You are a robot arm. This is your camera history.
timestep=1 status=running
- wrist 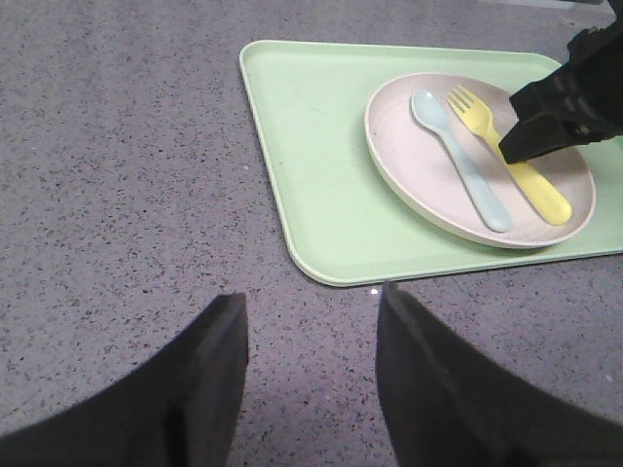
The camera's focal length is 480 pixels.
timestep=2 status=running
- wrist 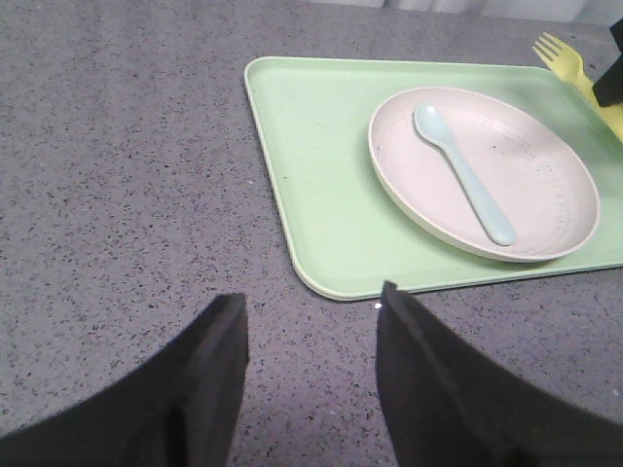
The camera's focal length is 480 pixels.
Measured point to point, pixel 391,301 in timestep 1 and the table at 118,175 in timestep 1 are 27.7 cm apart.
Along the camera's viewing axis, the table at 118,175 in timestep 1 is 33.5 cm out.
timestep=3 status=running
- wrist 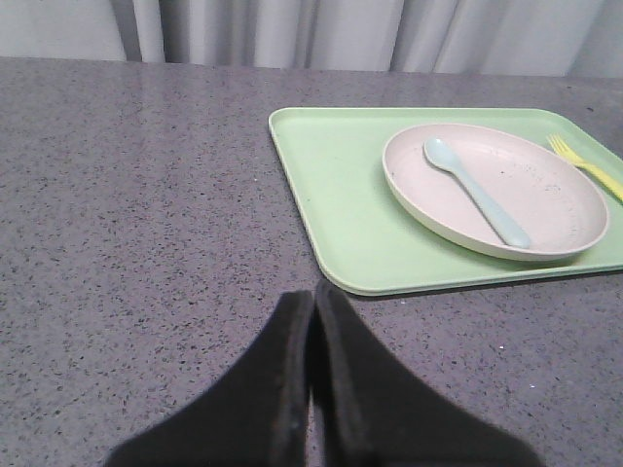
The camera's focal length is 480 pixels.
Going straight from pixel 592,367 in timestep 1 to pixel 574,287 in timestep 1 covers 6.3 cm.
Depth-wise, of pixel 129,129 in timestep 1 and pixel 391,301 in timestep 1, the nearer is pixel 391,301 in timestep 1.
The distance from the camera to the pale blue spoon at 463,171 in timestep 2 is 41.3 cm.
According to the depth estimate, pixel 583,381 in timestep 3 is 30.7 cm from the camera.
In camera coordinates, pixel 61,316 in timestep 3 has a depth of 29.1 cm.
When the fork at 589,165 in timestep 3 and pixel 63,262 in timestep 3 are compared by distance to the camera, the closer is pixel 63,262 in timestep 3.
